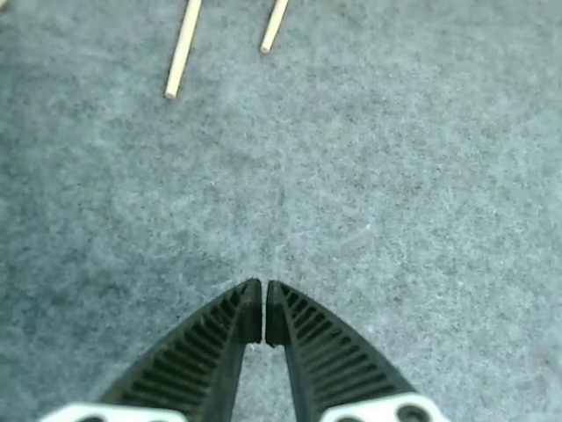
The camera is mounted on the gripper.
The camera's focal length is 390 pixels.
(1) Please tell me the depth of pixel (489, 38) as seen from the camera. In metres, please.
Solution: 0.266 metres
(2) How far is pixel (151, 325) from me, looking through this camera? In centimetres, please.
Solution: 15.9 centimetres
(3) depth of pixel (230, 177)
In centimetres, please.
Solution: 19.3 centimetres
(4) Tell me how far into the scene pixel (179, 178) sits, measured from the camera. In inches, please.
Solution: 7.4 inches
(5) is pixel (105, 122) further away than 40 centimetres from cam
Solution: No
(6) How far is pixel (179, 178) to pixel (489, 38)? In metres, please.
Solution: 0.225 metres
